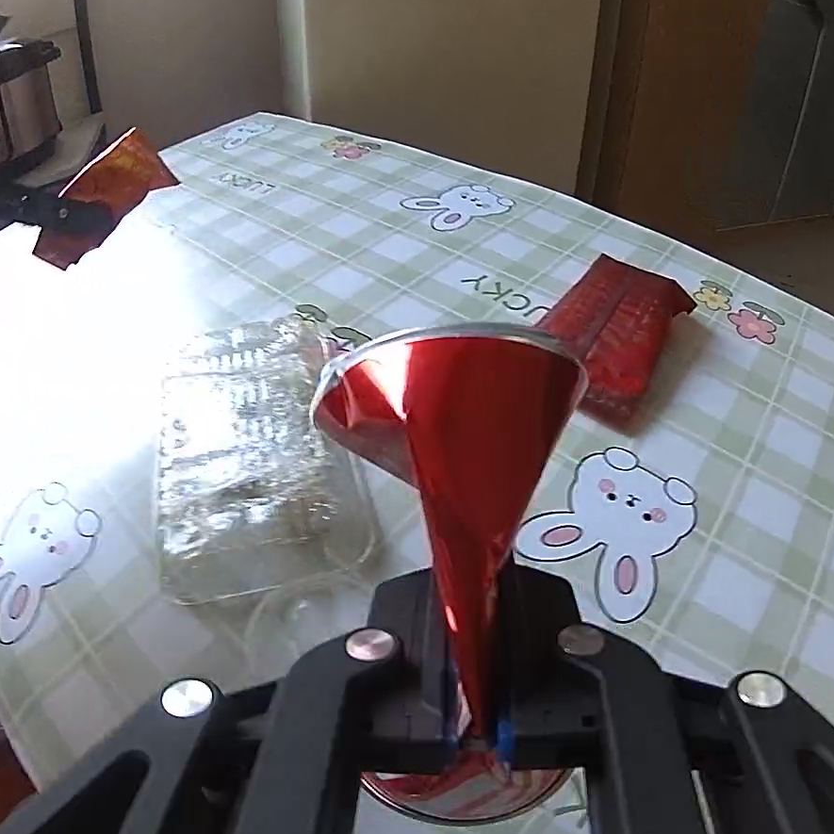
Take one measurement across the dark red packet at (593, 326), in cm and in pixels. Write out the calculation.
Physical size ≈ 7.7 cm
Edge pixels: (555, 305), (657, 361)
Size in the image = sqrt((657 - 555)^2 + (361 - 305)^2) = 116 px
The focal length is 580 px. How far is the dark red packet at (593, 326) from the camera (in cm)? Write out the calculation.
Distance = focal length * physical size / size in the image = 580 * 7.7 / 116 = 38.5 cm
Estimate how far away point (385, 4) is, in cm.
66.0
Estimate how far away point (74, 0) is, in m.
0.83
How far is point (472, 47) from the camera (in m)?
0.75
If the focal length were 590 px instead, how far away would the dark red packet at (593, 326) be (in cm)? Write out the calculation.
Distance = focal length * physical size / size in the image = 590 * 7.7 / 116 = 39.2 cm
